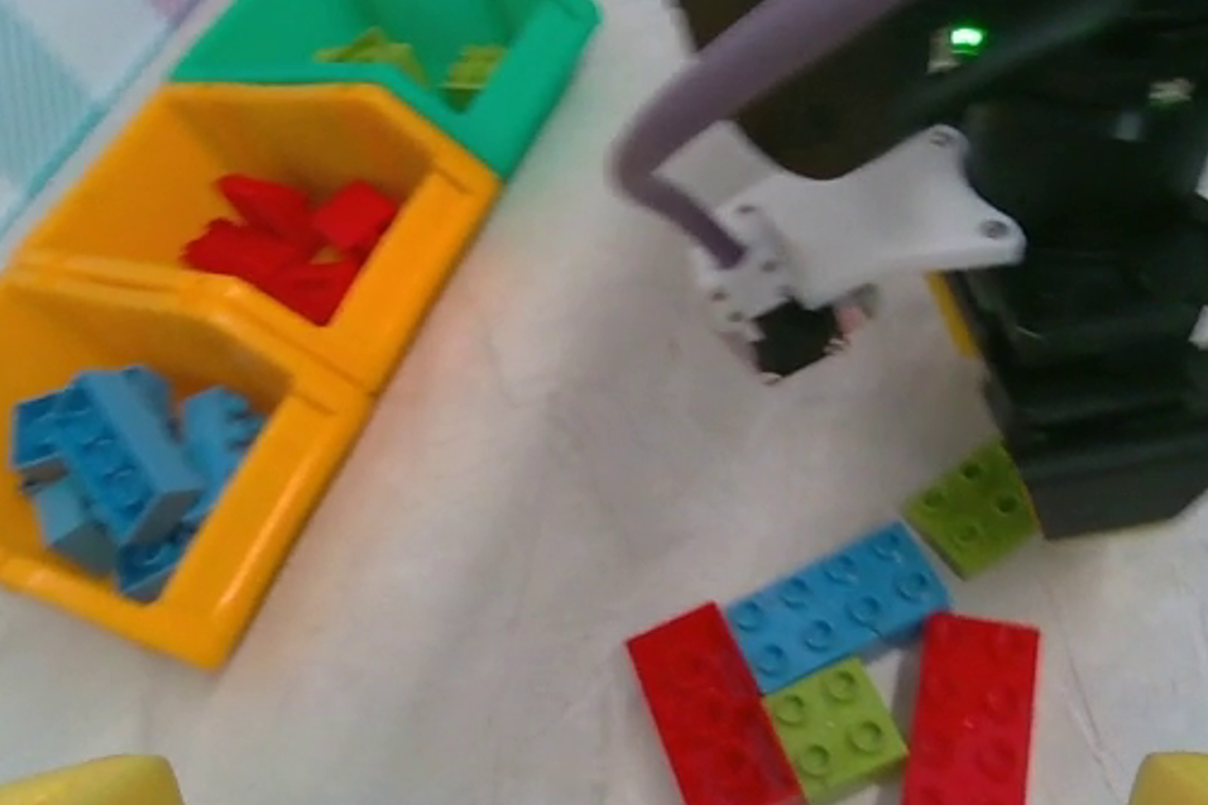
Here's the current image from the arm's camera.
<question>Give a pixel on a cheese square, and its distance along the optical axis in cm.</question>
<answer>I can't find the cheese square in this picture.</answer>
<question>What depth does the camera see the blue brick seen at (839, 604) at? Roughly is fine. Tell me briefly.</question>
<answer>29 centimeters, roughly.</answer>
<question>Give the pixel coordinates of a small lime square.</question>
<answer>(832, 731)</answer>
